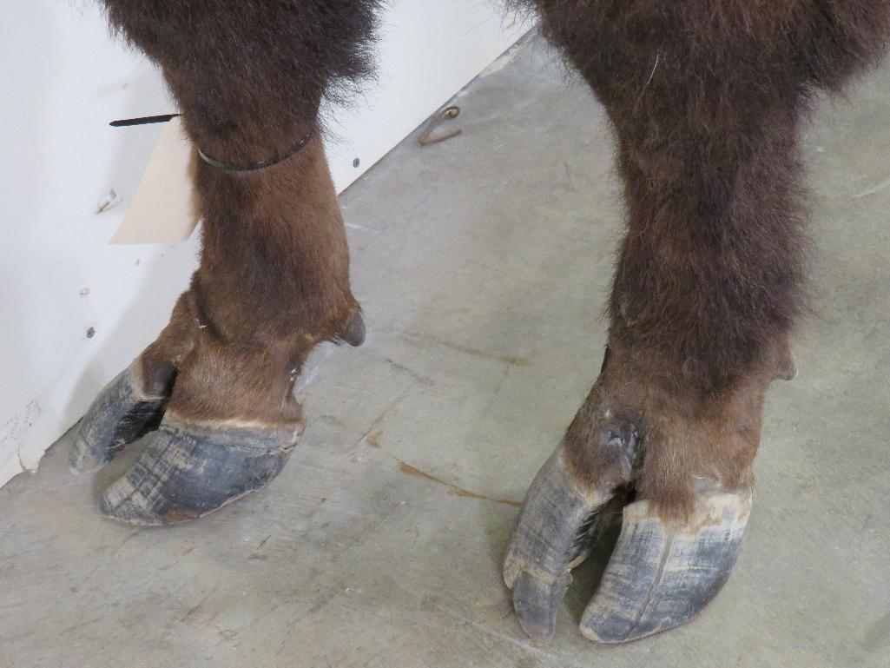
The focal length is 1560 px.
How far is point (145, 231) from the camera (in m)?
0.926
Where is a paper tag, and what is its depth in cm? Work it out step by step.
Location: (163, 195)
Edges: (148, 242), (180, 119)
Apparent span = √((180 - 148)² + (242 - 119)²) = 127 px
True span ≈ 7.5 cm
Depth = focal length · true span / apparent span = 1560 · 7.5 / 127 = 92.1 cm
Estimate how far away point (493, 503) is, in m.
0.928
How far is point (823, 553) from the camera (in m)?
0.886
